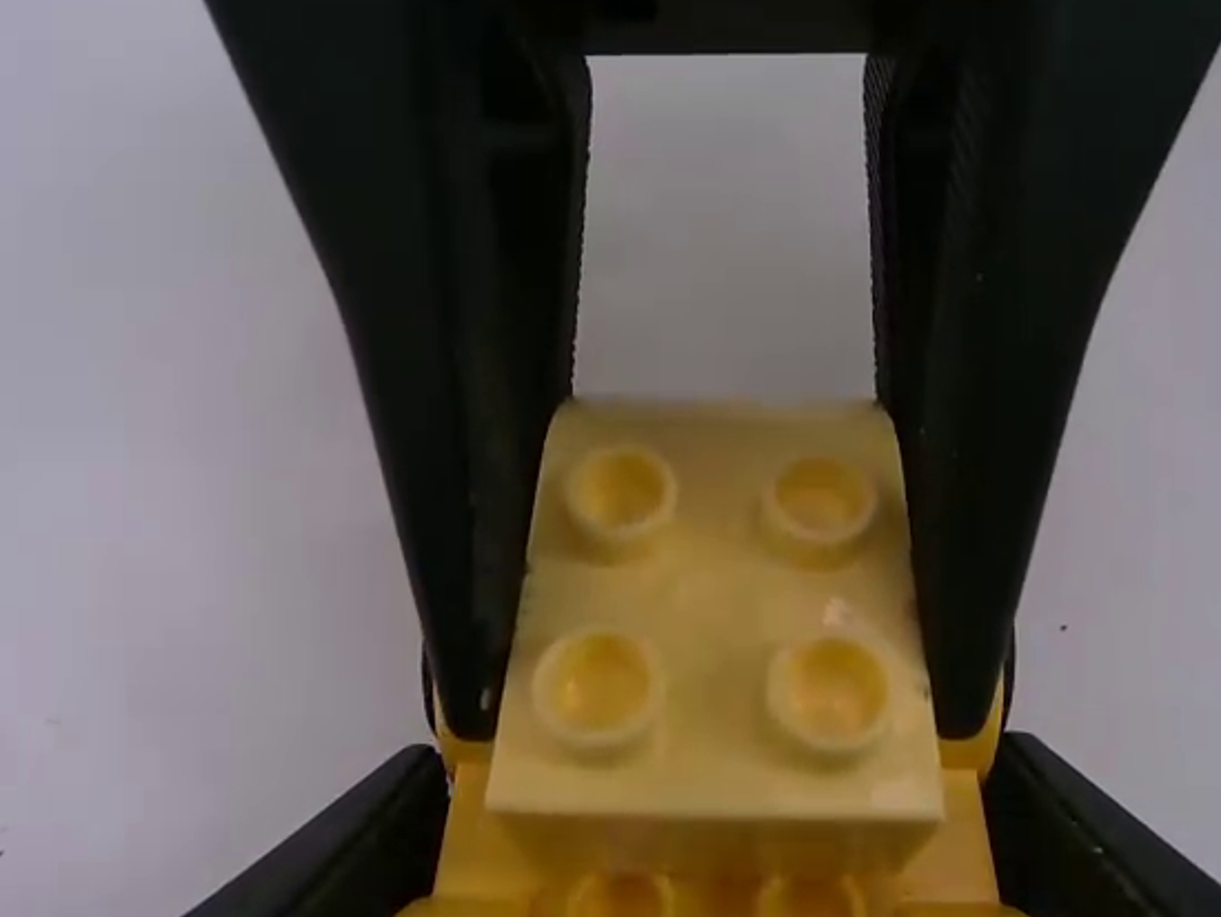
Query: What's the range from the camera to the light yellow block near <684, 744> in centimeters?
Result: 6.6 cm
Query: How wide is the light yellow block near <684, 744>, so I know how far to open the claw in centimeters?
Result: 3.3 cm
